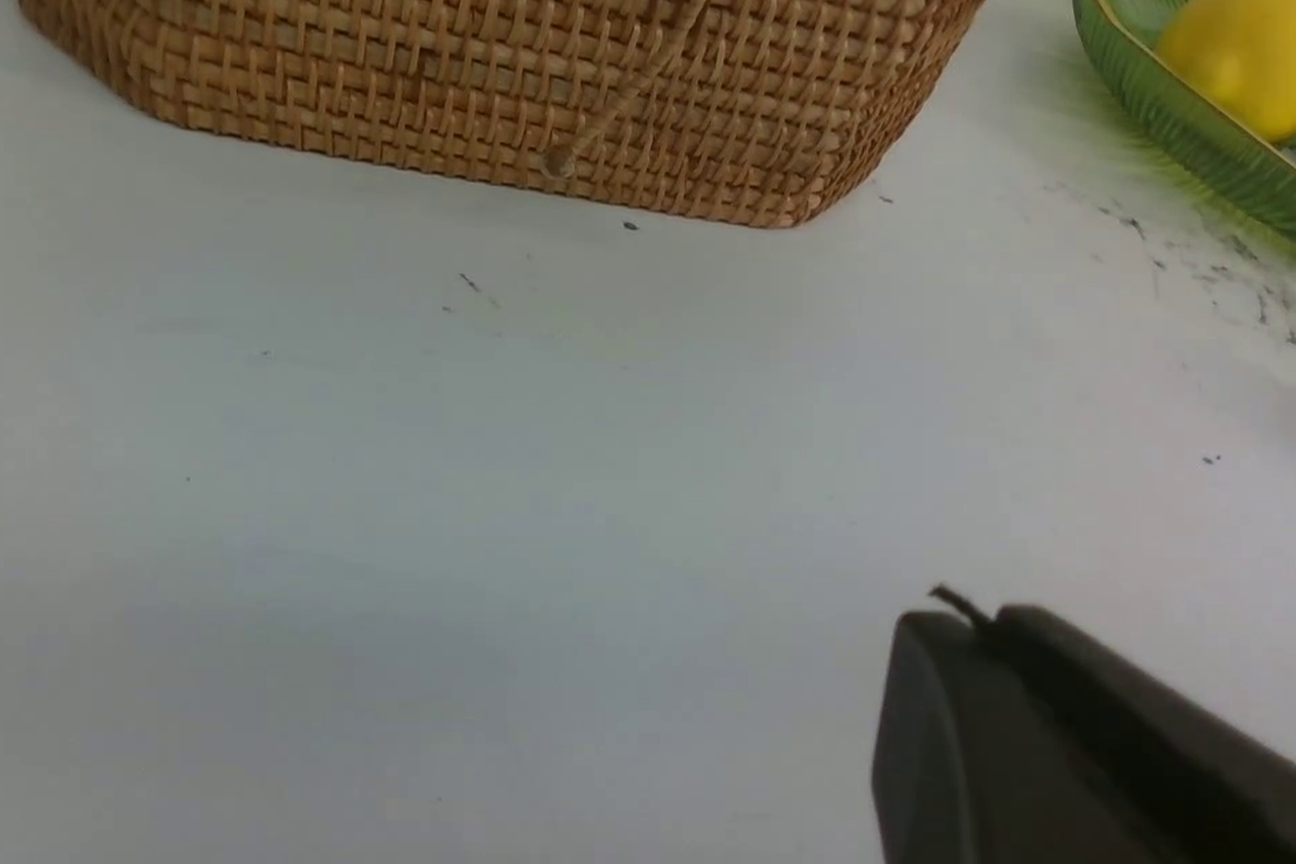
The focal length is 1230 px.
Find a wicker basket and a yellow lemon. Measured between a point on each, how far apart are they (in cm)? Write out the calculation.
Wicker basket: pixel (658, 45), depth ≈ 30.4 cm
Yellow lemon: pixel (1259, 38), depth ≈ 46.0 cm
Gap in the image plane ≈ 24.8 cm
Depth gap = 46.0 - 30.4 = 15.6 cm
Straight-line distance = √(gap in the image plane² + depth gap²) = √(24.8² + 15.6²) = 29.3 cm
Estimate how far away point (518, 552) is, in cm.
25.8
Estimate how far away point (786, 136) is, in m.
0.327
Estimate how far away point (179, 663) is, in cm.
21.4
